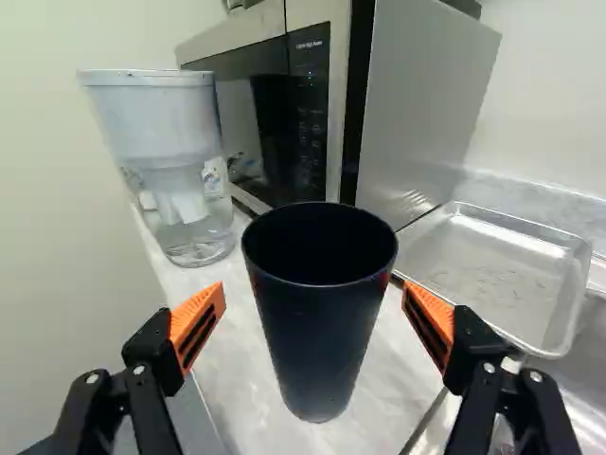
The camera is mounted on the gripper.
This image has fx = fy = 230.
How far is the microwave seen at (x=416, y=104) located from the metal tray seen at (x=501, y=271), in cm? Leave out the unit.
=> 27.1
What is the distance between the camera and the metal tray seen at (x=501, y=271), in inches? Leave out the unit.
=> 13.0
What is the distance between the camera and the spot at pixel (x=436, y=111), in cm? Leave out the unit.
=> 30.6
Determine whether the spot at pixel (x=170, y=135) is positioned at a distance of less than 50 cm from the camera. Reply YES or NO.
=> YES
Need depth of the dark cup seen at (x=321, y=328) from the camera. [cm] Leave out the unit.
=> 10.9
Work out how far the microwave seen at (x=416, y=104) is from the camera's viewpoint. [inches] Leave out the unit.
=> 10.6
